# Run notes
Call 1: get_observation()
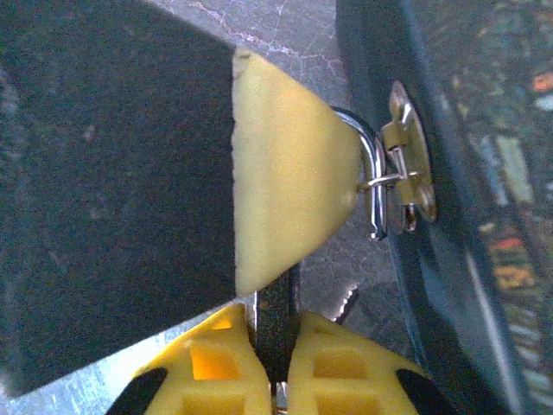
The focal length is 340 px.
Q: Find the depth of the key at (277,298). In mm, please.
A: 74
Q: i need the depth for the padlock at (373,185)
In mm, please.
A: 73
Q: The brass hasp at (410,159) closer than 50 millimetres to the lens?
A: No.
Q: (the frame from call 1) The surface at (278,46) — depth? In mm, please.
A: 134
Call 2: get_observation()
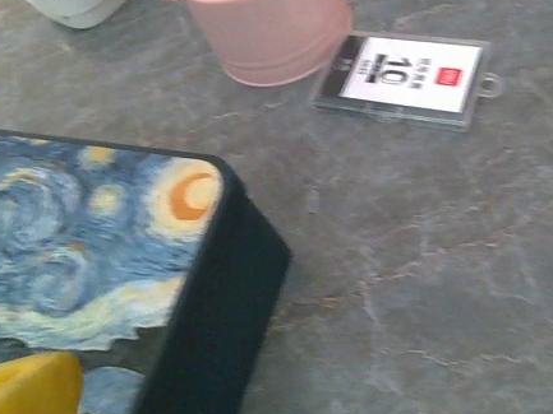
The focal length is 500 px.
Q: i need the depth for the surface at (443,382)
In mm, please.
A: 195
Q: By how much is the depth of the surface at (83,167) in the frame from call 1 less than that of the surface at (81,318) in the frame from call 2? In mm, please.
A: 136
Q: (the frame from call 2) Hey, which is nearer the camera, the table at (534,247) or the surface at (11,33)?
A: table at (534,247)
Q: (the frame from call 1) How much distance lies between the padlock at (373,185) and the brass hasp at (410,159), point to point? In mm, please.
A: 9
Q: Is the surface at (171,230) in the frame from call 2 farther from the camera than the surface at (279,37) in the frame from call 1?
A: Yes.
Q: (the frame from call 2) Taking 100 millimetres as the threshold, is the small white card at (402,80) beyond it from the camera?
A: Yes.
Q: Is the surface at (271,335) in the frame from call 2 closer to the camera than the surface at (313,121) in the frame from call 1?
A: No.
